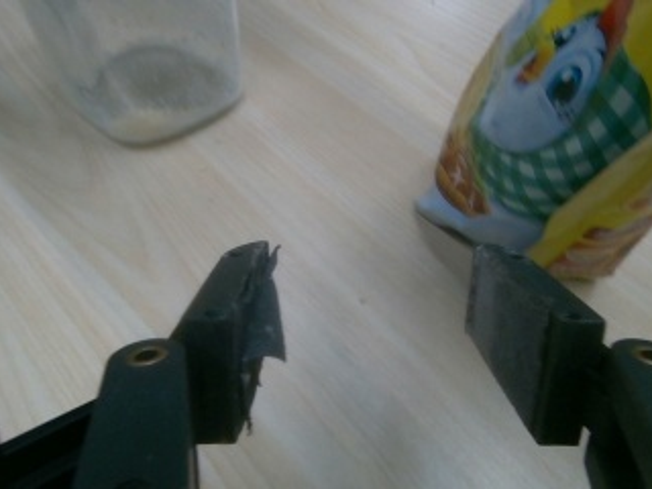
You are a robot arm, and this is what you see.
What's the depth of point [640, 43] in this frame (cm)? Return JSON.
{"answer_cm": 9.1}
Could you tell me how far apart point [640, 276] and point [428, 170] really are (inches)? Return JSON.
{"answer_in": 3.7}
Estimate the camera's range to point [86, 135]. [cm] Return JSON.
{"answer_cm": 19.6}
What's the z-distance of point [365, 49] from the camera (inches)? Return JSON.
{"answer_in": 10.0}
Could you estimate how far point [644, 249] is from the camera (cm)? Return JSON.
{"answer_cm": 17.8}
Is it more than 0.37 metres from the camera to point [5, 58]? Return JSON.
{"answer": false}
